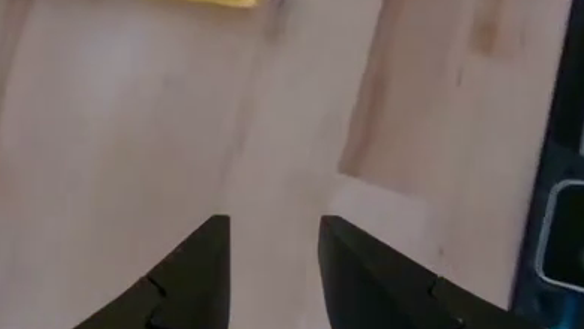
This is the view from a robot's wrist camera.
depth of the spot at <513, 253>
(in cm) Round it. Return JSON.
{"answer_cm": 23}

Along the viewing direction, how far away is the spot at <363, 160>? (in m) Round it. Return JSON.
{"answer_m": 0.20}

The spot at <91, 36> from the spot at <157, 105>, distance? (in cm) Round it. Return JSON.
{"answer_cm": 3}

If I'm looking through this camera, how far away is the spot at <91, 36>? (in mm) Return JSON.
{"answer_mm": 161}

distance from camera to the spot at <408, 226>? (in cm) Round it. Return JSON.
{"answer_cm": 21}

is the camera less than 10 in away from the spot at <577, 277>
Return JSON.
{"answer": true}

